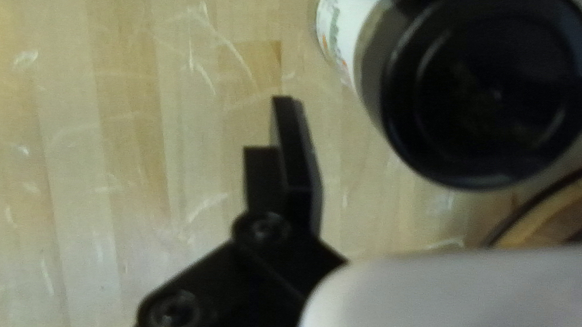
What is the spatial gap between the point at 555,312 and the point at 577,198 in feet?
0.78

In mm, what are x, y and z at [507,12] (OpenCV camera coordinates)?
(50, -36, 144)

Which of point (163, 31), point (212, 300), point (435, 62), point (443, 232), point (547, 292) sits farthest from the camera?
point (443, 232)

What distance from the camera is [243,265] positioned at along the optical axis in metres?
0.10

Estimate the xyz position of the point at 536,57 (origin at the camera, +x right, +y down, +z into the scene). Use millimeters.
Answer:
(58, -26, 149)

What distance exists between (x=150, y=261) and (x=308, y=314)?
0.24m

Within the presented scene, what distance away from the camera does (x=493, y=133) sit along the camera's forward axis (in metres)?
0.15

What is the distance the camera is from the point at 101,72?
26.2 cm

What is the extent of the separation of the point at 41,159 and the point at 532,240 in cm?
23.1

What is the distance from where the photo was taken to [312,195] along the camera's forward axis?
0.11 m

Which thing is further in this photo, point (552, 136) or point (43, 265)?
point (43, 265)

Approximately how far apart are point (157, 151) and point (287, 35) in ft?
0.27

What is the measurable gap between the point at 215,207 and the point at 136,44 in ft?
0.29

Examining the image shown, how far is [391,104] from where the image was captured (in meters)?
0.15

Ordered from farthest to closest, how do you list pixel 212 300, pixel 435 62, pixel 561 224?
pixel 561 224 → pixel 435 62 → pixel 212 300

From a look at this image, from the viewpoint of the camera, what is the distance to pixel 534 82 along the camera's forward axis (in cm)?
15.1

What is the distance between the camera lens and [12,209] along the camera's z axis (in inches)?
11.10

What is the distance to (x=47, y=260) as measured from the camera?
29.5 cm

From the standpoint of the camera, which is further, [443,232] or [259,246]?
[443,232]

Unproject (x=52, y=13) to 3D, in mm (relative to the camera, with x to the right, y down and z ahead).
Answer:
(-104, -65, 249)

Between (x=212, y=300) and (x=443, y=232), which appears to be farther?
(x=443, y=232)

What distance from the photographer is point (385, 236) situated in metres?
0.31

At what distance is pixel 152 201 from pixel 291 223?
19.3 cm
